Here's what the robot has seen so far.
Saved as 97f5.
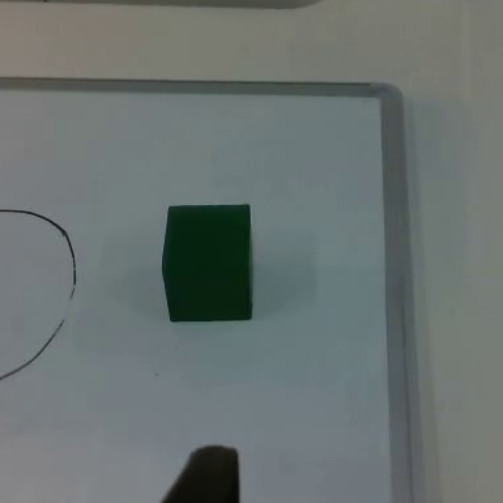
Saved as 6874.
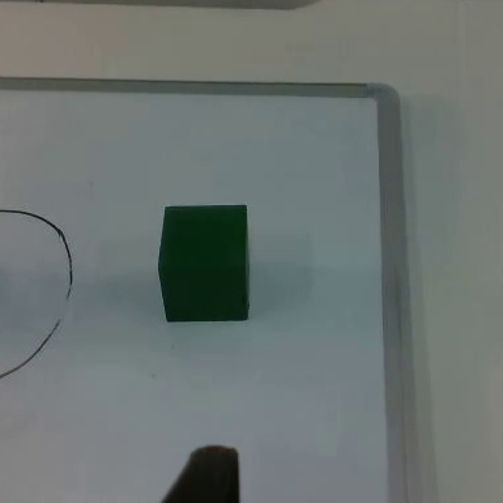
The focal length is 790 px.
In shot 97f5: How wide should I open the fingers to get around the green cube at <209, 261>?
4.9 cm.

